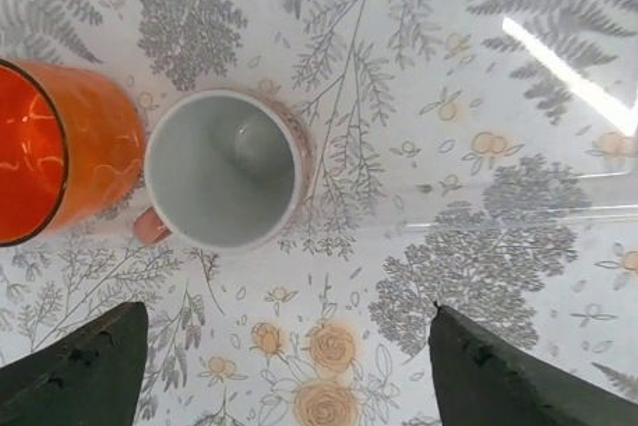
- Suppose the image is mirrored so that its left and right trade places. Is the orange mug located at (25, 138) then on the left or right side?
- right
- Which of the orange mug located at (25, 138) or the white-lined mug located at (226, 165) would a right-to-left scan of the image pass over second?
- the orange mug
